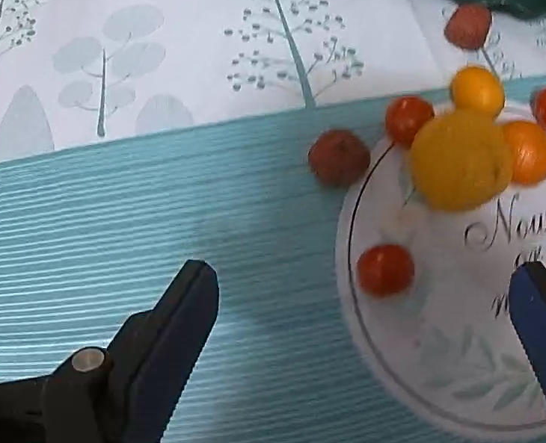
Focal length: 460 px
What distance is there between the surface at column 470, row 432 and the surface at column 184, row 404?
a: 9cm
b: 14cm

b: 14cm

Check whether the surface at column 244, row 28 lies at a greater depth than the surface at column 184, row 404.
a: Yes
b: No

a: Yes

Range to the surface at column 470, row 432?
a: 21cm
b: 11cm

a: 21cm

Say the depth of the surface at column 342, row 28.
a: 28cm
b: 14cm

a: 28cm

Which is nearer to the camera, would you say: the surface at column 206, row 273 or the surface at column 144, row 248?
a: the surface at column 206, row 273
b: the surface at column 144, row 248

a: the surface at column 206, row 273

